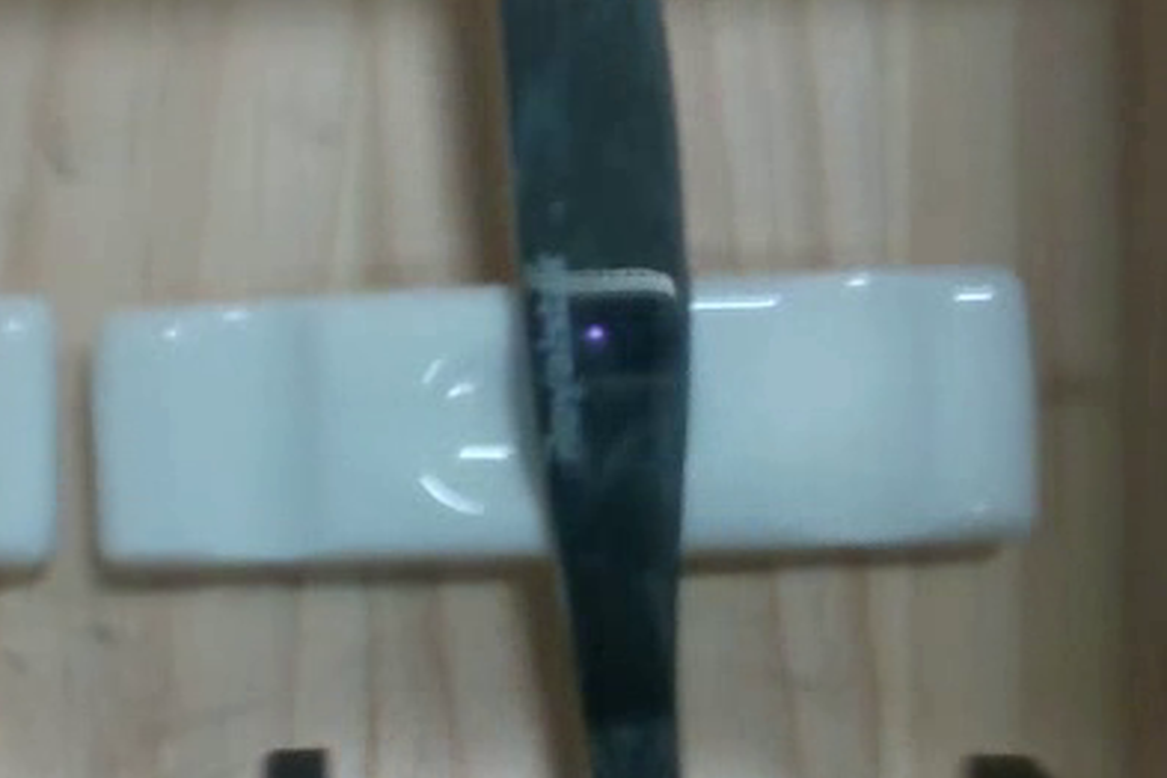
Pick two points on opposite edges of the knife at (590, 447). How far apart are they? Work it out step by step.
Real size ≈ 1.8 cm
Opposite edges: (533, 452), (687, 441)
Size in pixels = √((687 − 533)² + (452 − 441)²) = 154 px
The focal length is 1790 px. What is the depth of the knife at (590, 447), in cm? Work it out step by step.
Distance = focal length × real size ÷ size in pixels = 1790 × 1.8 ÷ 154 = 20.9 cm
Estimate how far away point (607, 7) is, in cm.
21.4
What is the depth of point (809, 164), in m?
0.222
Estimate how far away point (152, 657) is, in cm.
22.5
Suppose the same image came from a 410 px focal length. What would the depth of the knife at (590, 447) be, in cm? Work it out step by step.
Distance = focal length × real size ÷ size in pixels = 410 × 1.8 ÷ 154 = 4.8 cm
